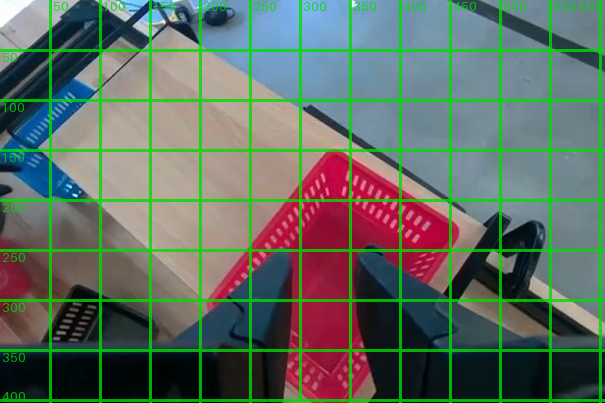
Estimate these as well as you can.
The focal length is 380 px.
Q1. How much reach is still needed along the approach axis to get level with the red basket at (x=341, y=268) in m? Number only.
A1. 0.179

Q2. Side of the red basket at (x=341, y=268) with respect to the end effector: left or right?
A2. right

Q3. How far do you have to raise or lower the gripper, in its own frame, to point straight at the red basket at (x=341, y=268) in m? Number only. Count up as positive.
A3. -0.109

